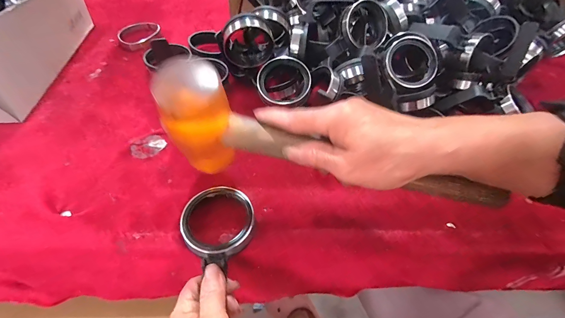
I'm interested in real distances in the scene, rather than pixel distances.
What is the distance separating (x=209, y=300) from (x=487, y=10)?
602 mm

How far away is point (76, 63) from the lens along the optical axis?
0.44 metres

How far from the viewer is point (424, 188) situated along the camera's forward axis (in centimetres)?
23.2

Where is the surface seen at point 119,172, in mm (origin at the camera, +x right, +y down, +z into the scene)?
(-187, 16, 315)

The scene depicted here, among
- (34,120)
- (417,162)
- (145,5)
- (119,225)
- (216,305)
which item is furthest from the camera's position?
(145,5)

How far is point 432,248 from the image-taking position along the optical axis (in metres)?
0.29

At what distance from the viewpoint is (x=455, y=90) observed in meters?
0.43

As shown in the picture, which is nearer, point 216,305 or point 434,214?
point 216,305

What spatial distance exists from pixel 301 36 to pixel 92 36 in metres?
0.38

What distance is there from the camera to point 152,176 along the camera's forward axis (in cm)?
31.6

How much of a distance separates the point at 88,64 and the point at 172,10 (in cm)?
22.7

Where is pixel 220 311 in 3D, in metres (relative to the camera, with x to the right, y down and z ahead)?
(-0.048, 0.117, 0.210)

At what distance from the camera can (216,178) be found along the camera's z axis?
0.31 meters

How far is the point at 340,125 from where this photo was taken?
19.4 centimetres

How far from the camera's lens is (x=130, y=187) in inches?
12.02

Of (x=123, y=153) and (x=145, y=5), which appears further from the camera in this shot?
(x=145, y=5)

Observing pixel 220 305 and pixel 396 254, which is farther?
pixel 396 254

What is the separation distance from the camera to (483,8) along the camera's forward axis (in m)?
0.47

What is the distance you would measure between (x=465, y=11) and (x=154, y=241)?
0.59 metres

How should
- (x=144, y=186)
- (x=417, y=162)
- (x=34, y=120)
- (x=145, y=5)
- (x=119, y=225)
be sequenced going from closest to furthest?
(x=417, y=162)
(x=119, y=225)
(x=144, y=186)
(x=34, y=120)
(x=145, y=5)

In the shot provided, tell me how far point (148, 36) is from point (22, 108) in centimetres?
23.7

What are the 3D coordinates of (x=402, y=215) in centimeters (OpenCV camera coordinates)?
(13.1, 6.2, 30.0)

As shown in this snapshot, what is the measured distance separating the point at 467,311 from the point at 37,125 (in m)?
0.63
